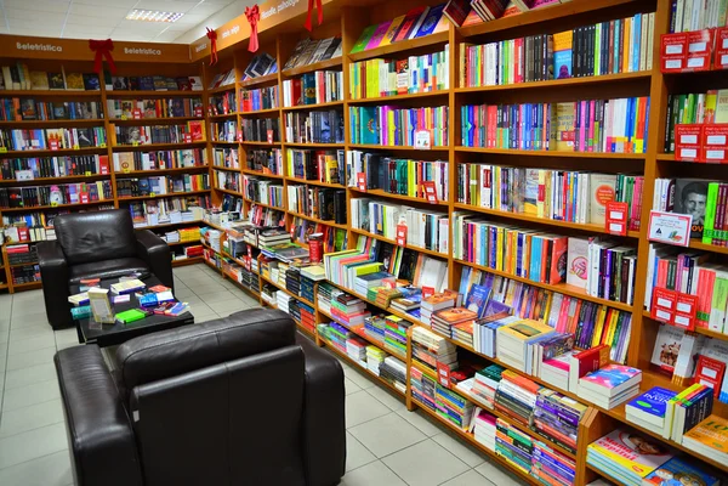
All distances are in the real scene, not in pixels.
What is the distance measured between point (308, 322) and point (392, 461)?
1817 mm

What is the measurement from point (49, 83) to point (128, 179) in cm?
135

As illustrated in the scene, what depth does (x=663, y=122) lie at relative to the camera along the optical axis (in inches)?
82.1

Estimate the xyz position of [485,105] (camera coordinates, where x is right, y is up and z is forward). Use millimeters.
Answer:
(684, 772, 2979)

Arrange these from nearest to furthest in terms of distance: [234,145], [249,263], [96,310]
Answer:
[96,310] → [249,263] → [234,145]

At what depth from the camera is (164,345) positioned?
6.47 feet

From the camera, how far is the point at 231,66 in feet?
21.5

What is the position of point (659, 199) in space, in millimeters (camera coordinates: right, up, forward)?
(1177, 172, 2115)

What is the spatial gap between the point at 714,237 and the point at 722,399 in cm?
65

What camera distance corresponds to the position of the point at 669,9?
200 centimetres

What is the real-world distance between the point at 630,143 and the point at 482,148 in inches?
32.2

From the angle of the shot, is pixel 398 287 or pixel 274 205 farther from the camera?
pixel 274 205

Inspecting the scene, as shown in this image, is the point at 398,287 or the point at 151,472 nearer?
the point at 151,472

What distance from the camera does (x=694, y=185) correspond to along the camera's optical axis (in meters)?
2.03

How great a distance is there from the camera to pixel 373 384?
376 cm

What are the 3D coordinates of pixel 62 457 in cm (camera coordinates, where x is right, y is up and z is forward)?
(-168, -120, 296)

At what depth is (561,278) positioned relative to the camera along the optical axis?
104 inches

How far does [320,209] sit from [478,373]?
214 centimetres

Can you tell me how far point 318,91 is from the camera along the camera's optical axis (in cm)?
426

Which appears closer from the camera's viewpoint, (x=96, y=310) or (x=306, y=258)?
(x=96, y=310)

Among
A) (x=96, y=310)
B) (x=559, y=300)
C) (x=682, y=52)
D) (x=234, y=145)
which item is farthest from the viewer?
(x=234, y=145)

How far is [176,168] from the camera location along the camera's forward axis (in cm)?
696

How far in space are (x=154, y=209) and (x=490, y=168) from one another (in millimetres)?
5297
